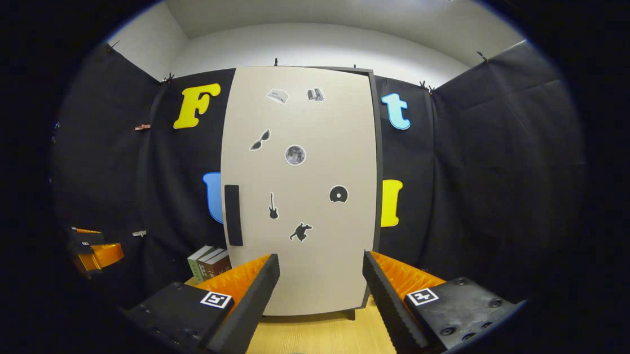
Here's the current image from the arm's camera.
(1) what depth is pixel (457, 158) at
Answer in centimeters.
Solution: 75.8 cm.
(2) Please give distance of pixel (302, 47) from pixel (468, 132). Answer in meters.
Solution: 1.189 m.
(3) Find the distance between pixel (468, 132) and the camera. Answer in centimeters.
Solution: 65.3 cm.
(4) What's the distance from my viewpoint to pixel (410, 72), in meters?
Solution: 1.074 m.
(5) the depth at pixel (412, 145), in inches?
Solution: 35.7 in.
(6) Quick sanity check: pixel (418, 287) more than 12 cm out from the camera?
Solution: No.
